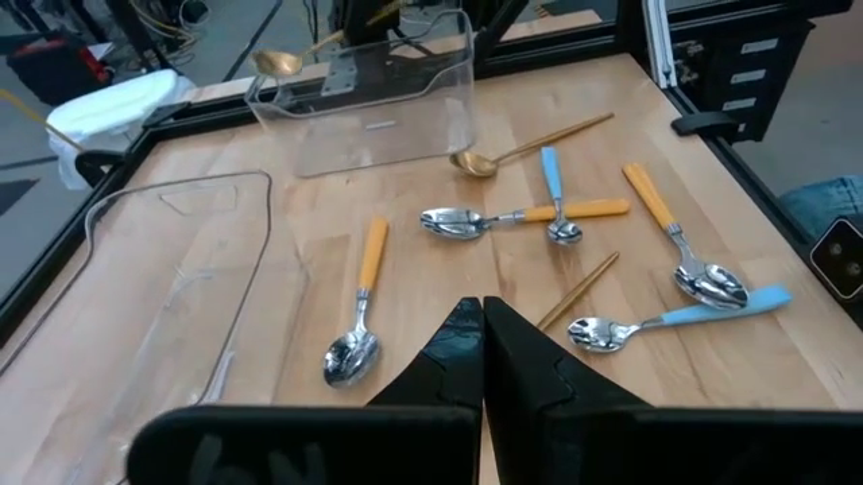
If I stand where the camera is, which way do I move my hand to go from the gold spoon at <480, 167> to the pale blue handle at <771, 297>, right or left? right
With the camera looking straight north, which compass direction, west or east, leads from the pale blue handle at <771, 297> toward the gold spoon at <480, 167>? west
